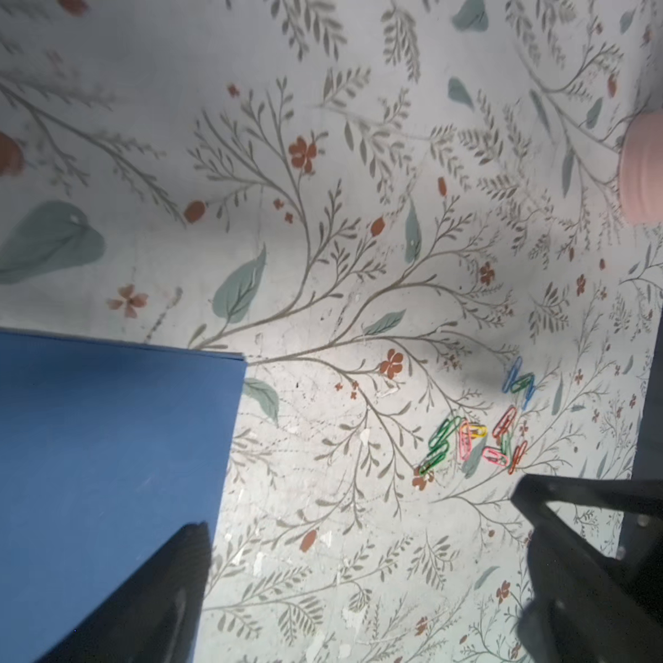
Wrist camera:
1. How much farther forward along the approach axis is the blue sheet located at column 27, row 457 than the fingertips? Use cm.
about 2.7 cm
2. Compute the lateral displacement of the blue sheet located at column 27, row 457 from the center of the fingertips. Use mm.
108 mm to the left
